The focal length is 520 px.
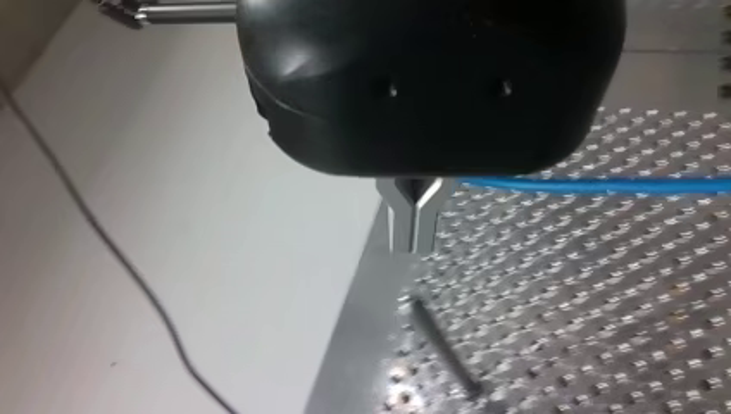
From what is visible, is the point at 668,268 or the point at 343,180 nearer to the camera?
the point at 668,268

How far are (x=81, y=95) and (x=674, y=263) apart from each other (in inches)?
29.11

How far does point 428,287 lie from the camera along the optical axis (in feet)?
1.335

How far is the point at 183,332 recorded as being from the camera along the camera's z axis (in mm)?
467

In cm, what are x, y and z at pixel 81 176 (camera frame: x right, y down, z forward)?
(-35.0, -5.6, 63.5)

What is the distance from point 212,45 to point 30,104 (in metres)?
0.296

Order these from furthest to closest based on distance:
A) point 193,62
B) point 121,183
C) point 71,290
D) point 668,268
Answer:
point 193,62
point 121,183
point 71,290
point 668,268

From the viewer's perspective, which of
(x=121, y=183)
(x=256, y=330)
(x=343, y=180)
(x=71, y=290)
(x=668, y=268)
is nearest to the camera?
(x=668, y=268)

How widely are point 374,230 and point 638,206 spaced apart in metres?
0.204

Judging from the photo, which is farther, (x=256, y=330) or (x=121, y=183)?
(x=121, y=183)

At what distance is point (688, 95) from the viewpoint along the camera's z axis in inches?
16.57

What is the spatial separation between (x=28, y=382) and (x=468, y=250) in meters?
0.437

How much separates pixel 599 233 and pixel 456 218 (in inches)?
4.24

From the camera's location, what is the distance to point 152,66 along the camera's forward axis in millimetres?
709

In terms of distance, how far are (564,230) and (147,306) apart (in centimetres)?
38.1

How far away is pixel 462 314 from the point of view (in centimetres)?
38.7

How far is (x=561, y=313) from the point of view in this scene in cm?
36.6

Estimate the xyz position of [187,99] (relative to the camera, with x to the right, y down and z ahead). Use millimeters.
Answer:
(-230, -155, 655)

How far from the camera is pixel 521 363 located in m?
0.358

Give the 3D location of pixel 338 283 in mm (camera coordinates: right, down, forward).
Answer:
(-27, 51, 439)

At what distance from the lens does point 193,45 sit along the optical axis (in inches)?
28.17

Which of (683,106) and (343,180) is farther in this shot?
(343,180)

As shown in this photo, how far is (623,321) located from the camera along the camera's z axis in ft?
1.150
